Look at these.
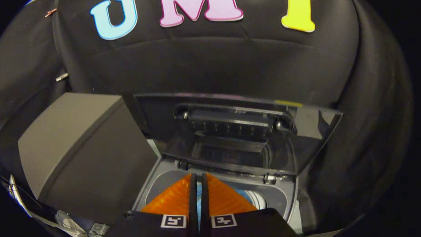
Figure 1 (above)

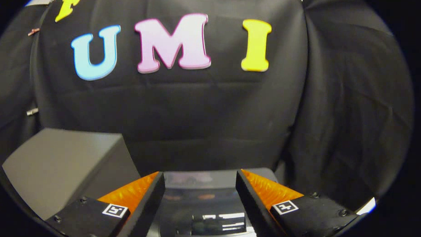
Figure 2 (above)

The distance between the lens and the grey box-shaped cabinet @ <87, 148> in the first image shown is 19.3 centimetres.
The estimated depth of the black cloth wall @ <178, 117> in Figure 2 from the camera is 76.0 centimetres.
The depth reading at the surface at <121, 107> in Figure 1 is 27.4 centimetres.
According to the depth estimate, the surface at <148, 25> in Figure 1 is 50.5 centimetres from the camera.
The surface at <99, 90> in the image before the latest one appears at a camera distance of 84.4 centimetres.
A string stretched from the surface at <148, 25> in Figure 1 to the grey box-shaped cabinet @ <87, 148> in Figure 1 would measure 65.1 centimetres.
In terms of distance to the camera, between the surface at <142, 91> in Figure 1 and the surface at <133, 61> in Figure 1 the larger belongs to the surface at <142, 91> in Figure 1.
